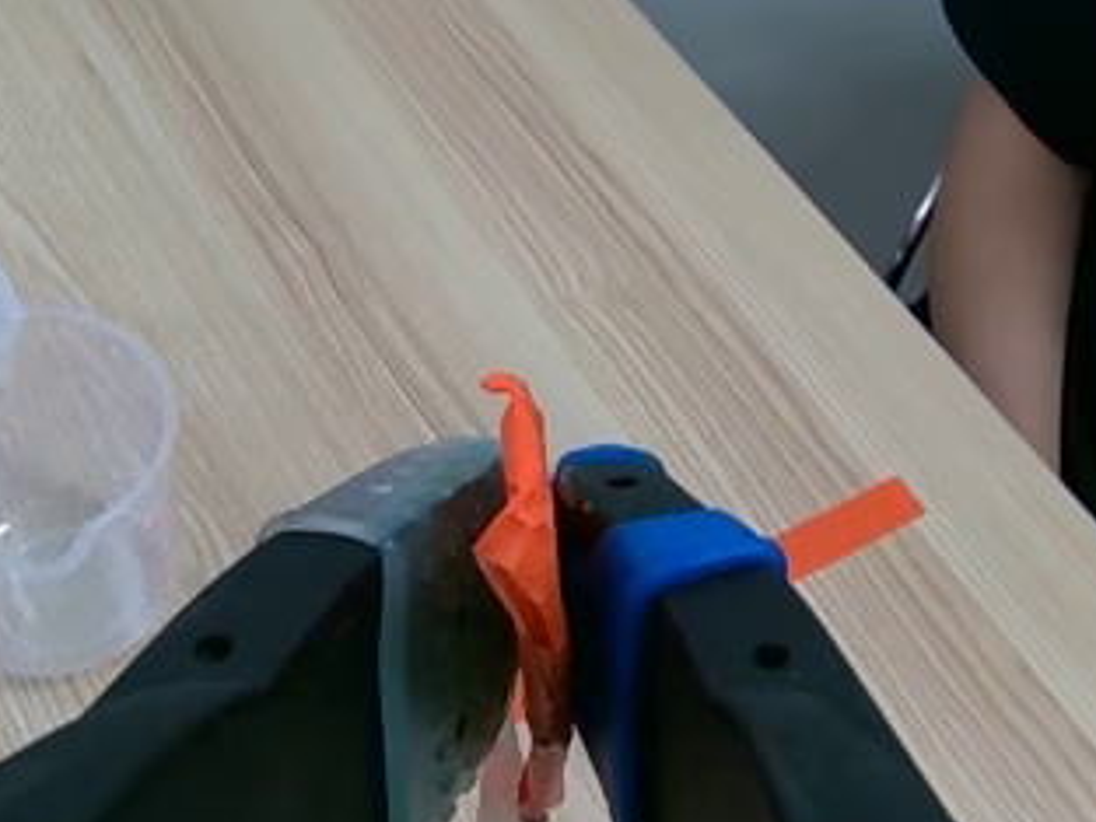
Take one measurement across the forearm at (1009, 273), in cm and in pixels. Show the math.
Actual size ≈ 7.3 cm
Edge pixels: (934, 267), (1070, 279)
Size in pixels = sqrt((1070 - 934)^2 + (279 - 267)^2) = 137 px
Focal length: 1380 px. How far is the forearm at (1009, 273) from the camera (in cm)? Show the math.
Depth = focal length * actual size / size in pixels = 1380 * 7.3 / 137 = 73.5 cm
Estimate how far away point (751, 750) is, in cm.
8.0
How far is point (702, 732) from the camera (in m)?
0.09
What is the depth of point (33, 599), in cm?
38.2
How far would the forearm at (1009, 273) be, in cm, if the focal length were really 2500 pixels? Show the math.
Depth = focal length * actual size / size in pixels = 2500 * 7.3 / 137 = 133.2 cm
